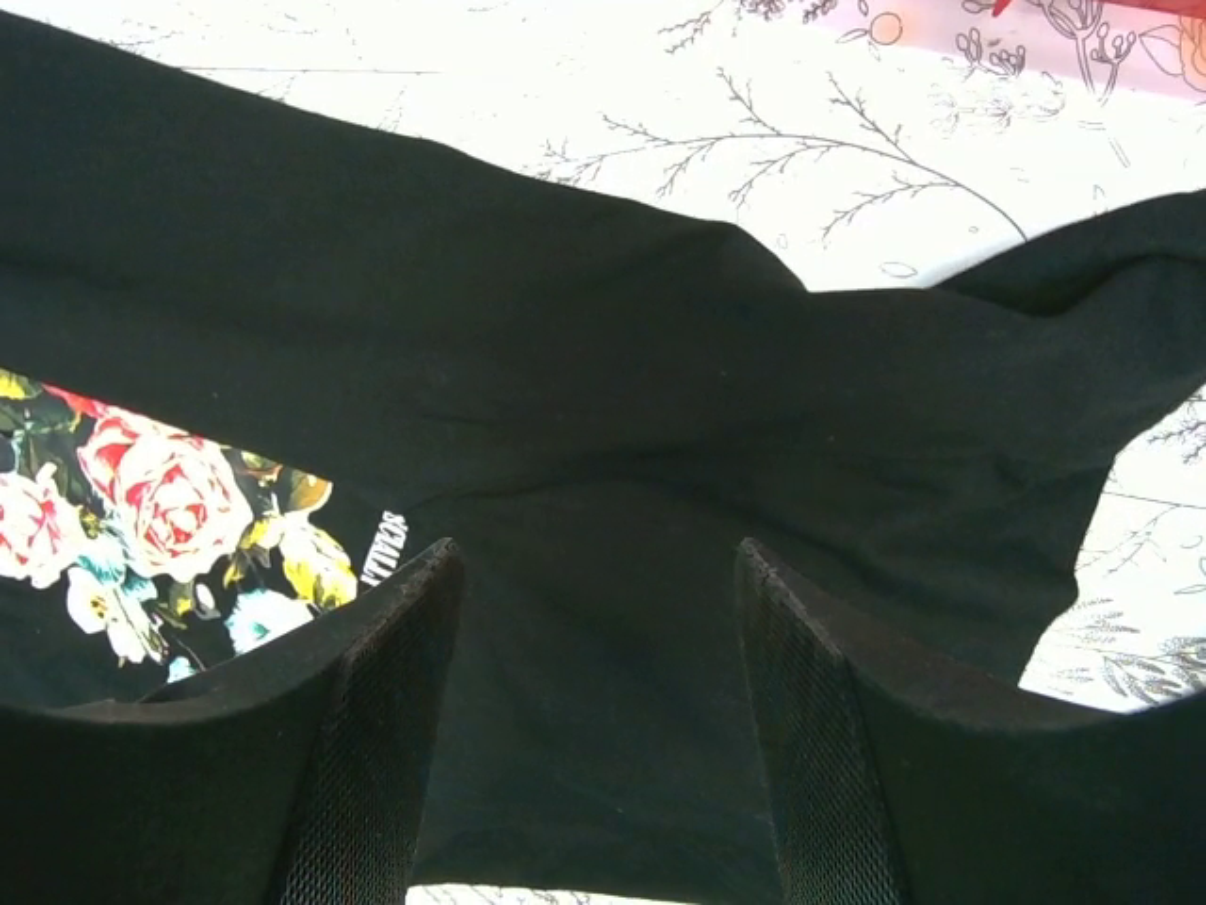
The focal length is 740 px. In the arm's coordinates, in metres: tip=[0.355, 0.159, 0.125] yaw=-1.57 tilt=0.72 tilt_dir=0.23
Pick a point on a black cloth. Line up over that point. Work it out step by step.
Black cloth: pixel (588, 387)
Going straight down, the gripper lands at: (662, 462)
Offset right in the image ≈ -0.026 m
Offset up in the image ≈ 0.026 m
Image right, in the arm's axes = (cos(yaw), sin(yaw)) = (cos(-1.57), sin(-1.57)) = (0.001, -1.000)
Image up, in the arm's axes = (-sin(yaw), cos(yaw)) = (1.000, 0.001)
Move = offset right * image right + offset up * image up = -0.026 * (0.001, -1.000) + 0.026 * (1.000, 0.001) = (0.026, 0.026) m
New position = tip + move = (0.355, 0.159) + (0.026, 0.026) = (0.381, 0.185) m
Length of the move = sqrt(0.026^2 + 0.026^2) = 0.037 m
Lined up already (within 0.02 m)? 0.037 >= 0.02, so no
